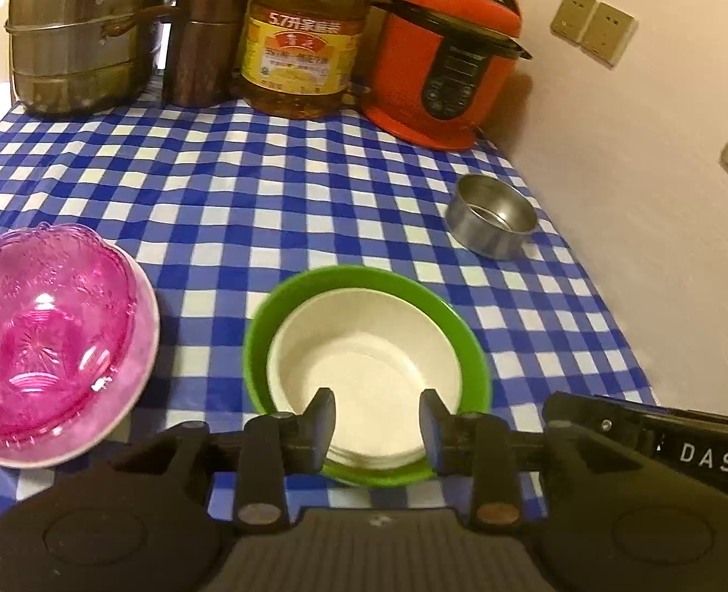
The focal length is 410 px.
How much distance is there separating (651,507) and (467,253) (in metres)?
0.42

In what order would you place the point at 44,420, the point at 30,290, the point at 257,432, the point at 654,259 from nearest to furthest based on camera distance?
the point at 257,432, the point at 44,420, the point at 30,290, the point at 654,259

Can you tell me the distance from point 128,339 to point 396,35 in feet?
1.70

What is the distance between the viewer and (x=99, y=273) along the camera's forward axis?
264 millimetres

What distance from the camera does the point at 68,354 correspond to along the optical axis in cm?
24.1

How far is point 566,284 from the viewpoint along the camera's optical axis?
1.558 ft

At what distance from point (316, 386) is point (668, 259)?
424 millimetres

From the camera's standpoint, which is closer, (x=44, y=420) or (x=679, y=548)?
(x=679, y=548)

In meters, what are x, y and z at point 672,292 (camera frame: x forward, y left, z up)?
(0.381, -0.364, 0.005)

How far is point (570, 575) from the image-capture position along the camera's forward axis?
4.1 centimetres

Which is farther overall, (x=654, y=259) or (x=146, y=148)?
(x=146, y=148)

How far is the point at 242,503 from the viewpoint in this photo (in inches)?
2.48

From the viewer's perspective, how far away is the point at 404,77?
1.731 feet

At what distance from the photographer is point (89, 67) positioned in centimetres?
39.9

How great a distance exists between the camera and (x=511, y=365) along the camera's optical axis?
364 millimetres

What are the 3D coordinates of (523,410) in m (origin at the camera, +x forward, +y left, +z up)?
(0.333, -0.141, -0.102)

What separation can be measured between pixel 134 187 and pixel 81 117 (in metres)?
0.22

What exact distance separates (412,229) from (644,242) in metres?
0.30

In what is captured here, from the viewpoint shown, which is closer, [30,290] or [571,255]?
[30,290]

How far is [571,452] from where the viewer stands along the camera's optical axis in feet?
0.25

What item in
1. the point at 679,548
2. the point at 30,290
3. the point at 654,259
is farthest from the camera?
the point at 654,259

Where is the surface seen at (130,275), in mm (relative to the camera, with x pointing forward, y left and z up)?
(262, 171, 15)

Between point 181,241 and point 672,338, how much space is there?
0.55 metres
